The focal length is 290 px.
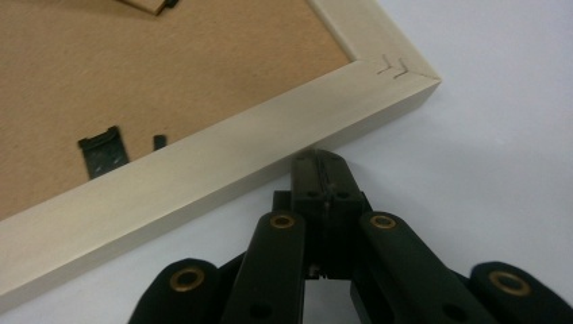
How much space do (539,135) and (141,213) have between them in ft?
0.508

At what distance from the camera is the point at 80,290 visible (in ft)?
0.307

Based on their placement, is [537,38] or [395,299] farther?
[537,38]

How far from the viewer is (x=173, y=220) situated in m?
0.095

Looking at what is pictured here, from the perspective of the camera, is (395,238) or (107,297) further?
(107,297)

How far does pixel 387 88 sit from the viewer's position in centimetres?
10.6

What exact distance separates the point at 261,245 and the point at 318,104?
6.0 centimetres

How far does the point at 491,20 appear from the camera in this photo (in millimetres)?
141

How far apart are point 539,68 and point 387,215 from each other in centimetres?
11.9

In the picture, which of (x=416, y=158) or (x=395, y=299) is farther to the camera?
(x=416, y=158)

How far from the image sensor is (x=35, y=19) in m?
0.150

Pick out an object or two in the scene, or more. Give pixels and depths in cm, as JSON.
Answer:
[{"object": "black turn clip", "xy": [102, 154], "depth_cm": 11.2}]

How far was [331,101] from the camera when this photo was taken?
0.348 ft

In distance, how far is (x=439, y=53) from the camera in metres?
0.136

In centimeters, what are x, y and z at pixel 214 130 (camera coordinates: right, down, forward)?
(-2.5, -1.1, 10.4)

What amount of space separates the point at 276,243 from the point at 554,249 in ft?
0.352

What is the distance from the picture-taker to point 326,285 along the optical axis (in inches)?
3.37

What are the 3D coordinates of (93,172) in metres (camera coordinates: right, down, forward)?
(-0.071, 0.004, 0.107)
